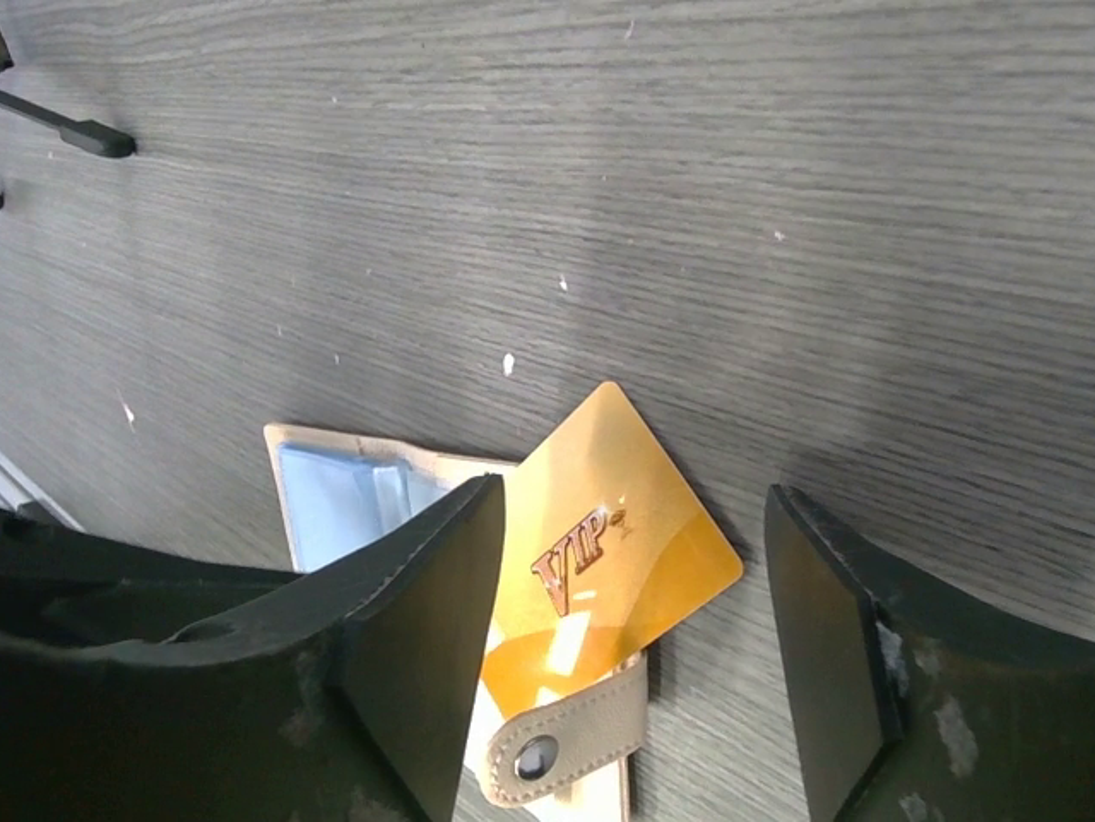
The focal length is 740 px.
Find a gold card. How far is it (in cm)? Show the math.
Location: (620, 557)
Edge pixels: (507, 477), (632, 652)
Size in the image = √((632 - 507)² + (652 - 477)²) = 215 px
True size ≈ 5.4 cm
Distance from the camera = focal length × true size / size in the image = 740 × 5.4 / 215 = 18.6 cm
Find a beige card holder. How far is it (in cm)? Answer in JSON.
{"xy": [594, 723], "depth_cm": 16.2}
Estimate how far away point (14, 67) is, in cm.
35.2
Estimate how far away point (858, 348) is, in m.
0.14
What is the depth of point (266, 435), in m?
0.27
